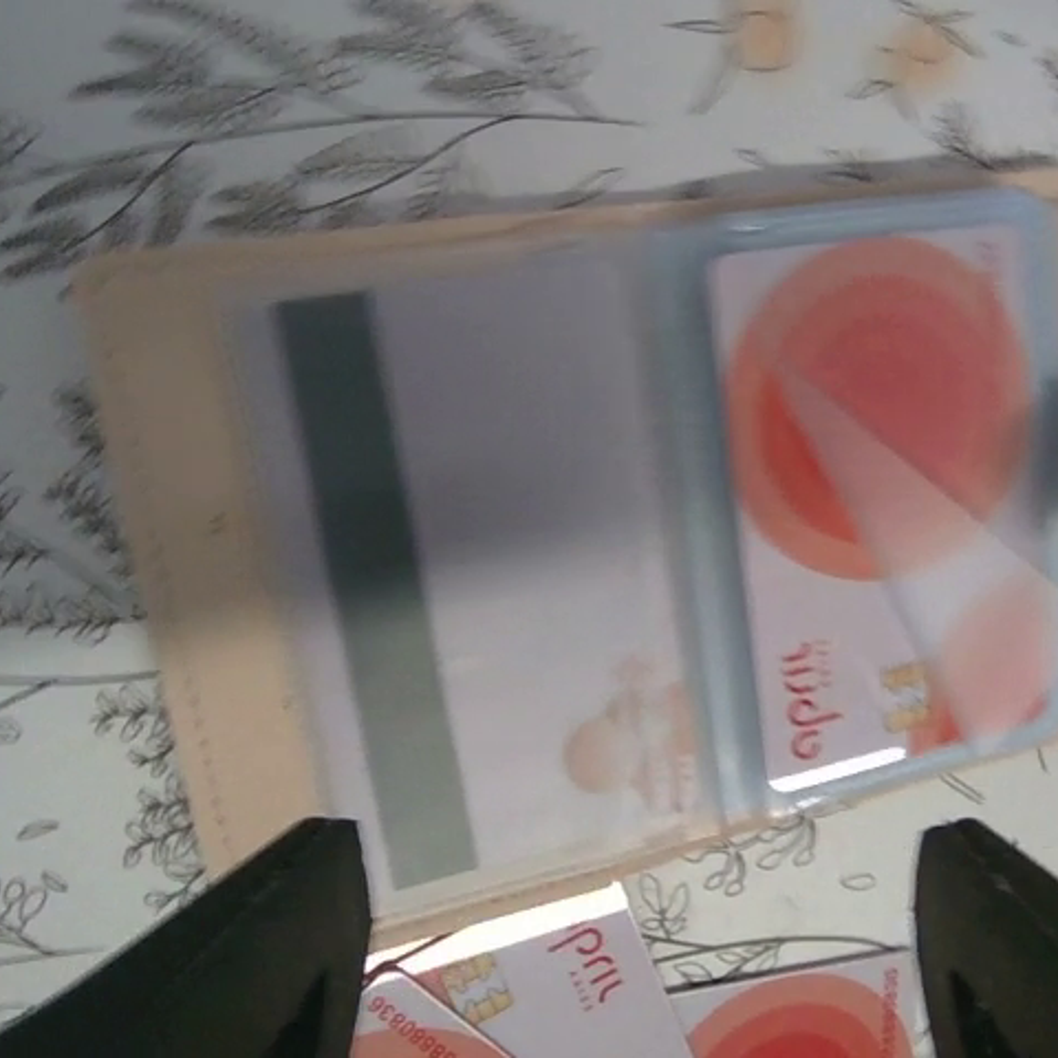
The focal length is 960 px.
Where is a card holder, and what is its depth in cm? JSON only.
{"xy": [450, 545], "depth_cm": 13.7}
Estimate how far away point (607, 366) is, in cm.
14.1
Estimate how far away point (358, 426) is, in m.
0.132
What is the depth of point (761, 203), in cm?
15.2
